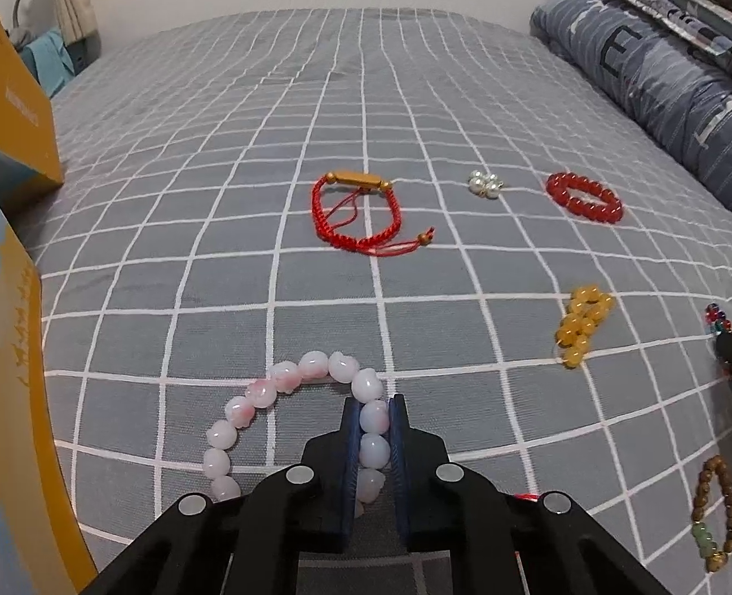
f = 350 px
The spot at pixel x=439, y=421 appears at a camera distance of 12.8 centimetres.
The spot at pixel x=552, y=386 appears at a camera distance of 13.9 centimetres.
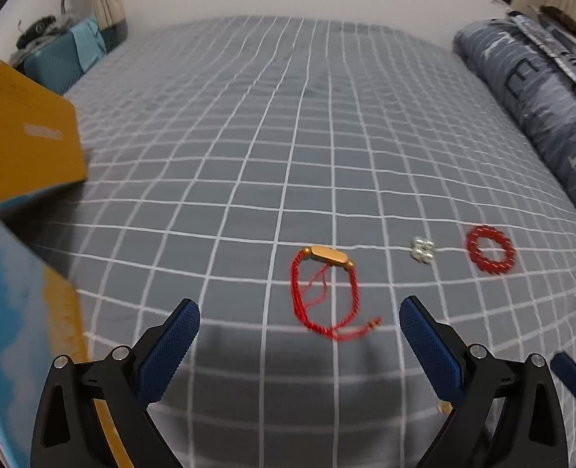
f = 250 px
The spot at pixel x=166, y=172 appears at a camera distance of 26.3 centimetres.
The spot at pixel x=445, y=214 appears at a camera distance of 24.3 centimetres.
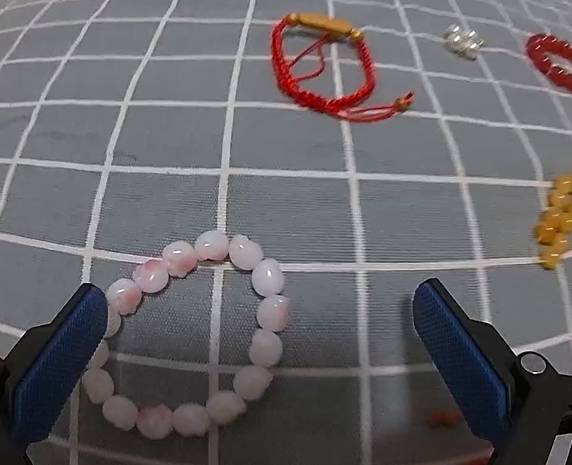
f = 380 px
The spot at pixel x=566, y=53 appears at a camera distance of 21.9 centimetres.
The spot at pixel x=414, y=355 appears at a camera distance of 12.3 centimetres.
